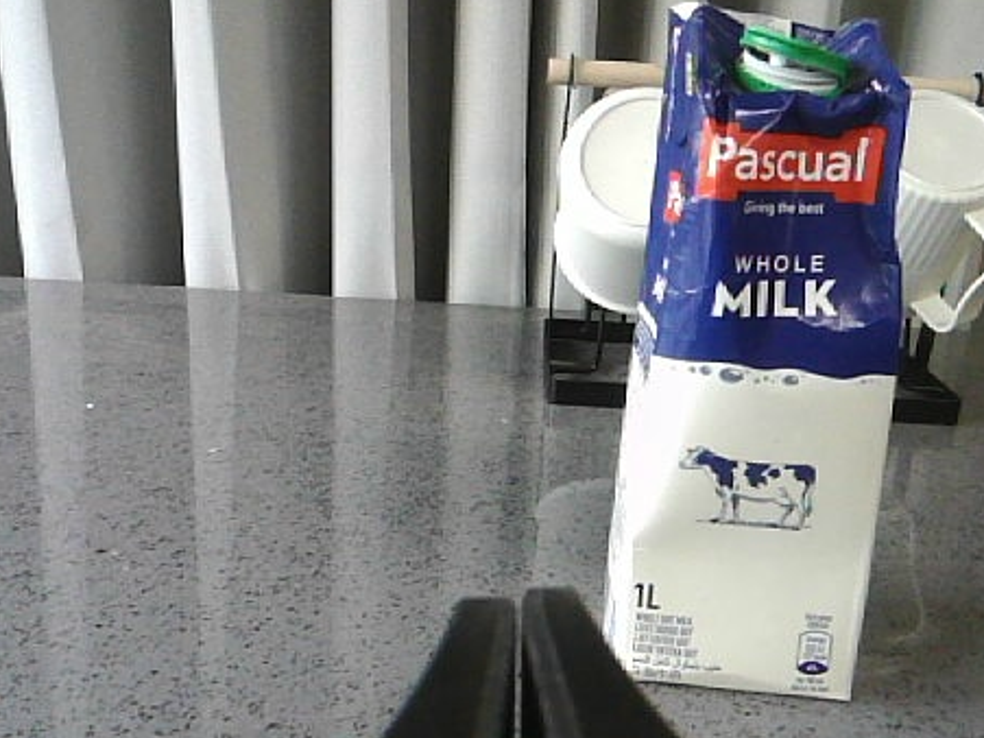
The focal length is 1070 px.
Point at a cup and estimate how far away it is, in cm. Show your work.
Pixel: (958, 153)
Edge pixels: (960, 97), (960, 326)
Apparent size = 326 - 97 = 229 px
Actual size: about 11.4 cm
Distance from the camera = focal length * actual size / apparent size = 1070 * 11.4 / 229 = 53.3 cm
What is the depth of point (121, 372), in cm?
58.9
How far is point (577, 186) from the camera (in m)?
0.508
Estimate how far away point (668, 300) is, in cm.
30.4
